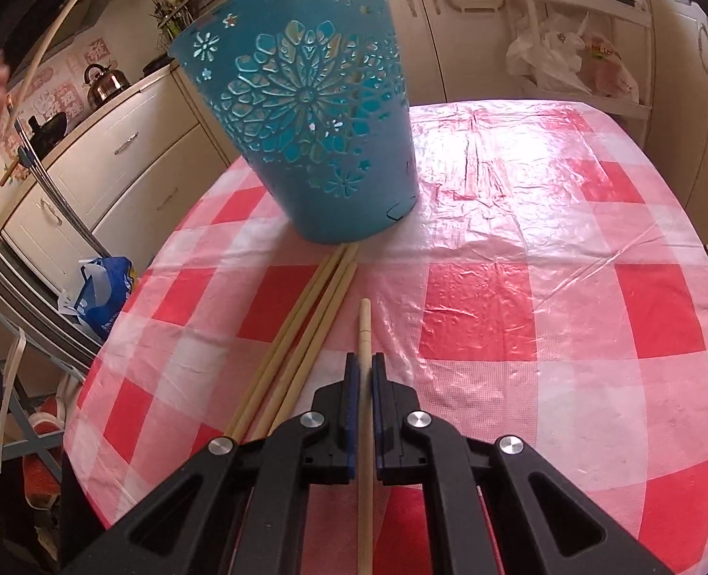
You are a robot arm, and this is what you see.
Q: Which one is farther, camera-wise: the spot at pixel (233, 315) or the spot at pixel (515, 500)?
A: The spot at pixel (233, 315)
Q: In this picture, how far from the camera is the spot at pixel (597, 279)?
A: 4.5 inches
Q: Could you estimate how far the spot at pixel (449, 320) is from the camera?
A: 5.3 inches
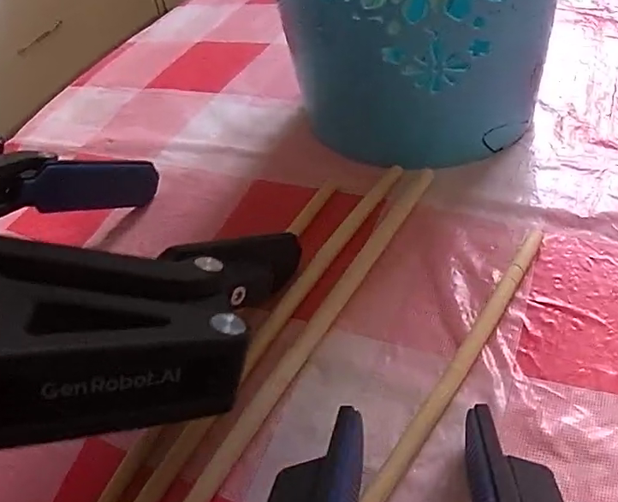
Q: Which one is farther, camera-wise: the spot at pixel (216, 404) or the spot at pixel (592, 346)?
A: The spot at pixel (592, 346)
Q: In this picture, how far from the camera is the spot at pixel (151, 442)?
A: 5.5 inches
Q: Could you estimate how far the spot at pixel (135, 335) is from the camera?
A: 3.4 inches
